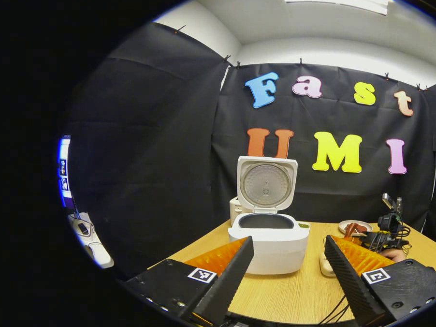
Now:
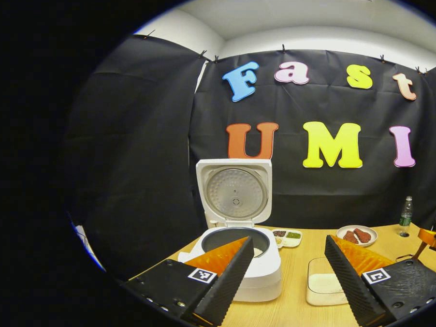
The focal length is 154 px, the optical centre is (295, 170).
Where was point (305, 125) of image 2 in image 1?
[315, 134]
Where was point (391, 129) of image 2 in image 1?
[387, 141]
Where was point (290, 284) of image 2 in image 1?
[306, 261]
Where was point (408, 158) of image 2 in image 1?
[401, 167]
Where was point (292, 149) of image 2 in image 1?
[304, 154]
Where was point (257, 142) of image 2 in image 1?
[274, 145]
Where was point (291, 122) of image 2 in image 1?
[304, 130]
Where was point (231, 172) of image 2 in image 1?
[265, 167]
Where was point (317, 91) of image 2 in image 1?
[327, 105]
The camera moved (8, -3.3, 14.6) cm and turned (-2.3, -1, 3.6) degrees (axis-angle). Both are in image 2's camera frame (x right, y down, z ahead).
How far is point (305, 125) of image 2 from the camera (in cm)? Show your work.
Match in image 1: (315, 134)
Lens distortion: too large to triangulate
Depth ≈ 79.4 cm
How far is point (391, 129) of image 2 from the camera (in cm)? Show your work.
Match in image 1: (387, 141)
Lens distortion: too large to triangulate
Depth ≈ 73.7 cm
